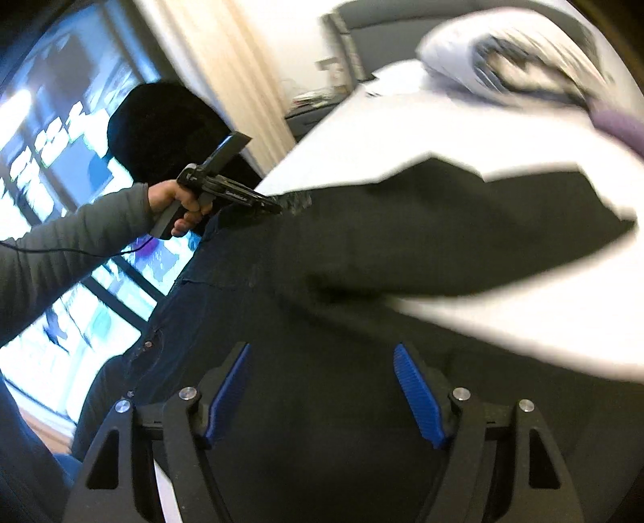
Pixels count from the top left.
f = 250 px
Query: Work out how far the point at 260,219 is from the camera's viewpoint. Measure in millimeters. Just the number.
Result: 361
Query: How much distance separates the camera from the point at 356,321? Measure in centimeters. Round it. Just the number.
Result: 19
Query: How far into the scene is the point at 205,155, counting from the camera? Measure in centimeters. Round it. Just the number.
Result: 88
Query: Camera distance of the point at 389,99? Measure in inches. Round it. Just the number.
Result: 27
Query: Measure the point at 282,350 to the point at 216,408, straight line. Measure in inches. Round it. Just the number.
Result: 5
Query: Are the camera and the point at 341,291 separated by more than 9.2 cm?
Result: Yes.
